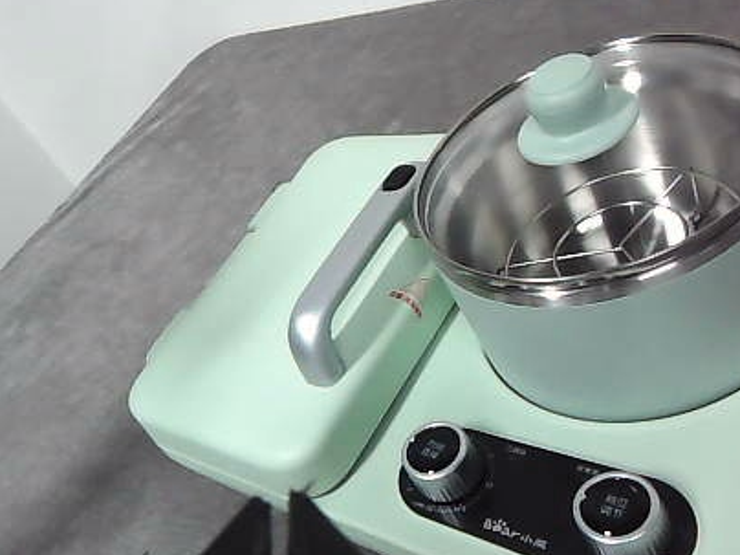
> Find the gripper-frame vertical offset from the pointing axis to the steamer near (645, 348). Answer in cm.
down 5.8 centimetres
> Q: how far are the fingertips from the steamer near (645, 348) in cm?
25.9 centimetres
